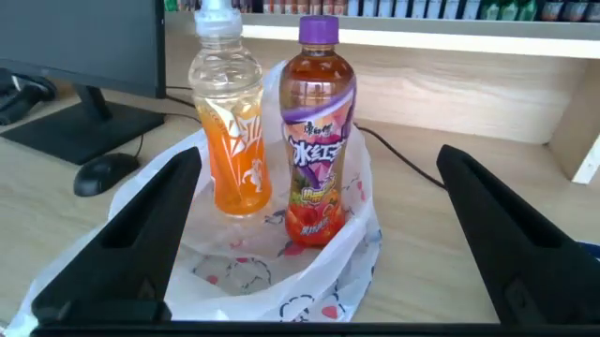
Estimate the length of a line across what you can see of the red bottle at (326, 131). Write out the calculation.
Physical size ≈ 5.5 cm
Edge pixels: (283, 131), (350, 131)
Size in pixels = 350 − 283 = 67 px
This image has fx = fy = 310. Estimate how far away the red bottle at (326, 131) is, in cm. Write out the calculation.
Distance from the camera = focal length × physical size / size in pixels = 310 × 5.5 / 67 = 25.4 cm
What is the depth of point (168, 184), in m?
0.097
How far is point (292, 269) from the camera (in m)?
0.298
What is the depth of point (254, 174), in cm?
32.6
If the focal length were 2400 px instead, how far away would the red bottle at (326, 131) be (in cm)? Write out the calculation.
Distance from the camera = focal length × physical size / size in pixels = 2400 × 5.5 / 67 = 197.0 cm
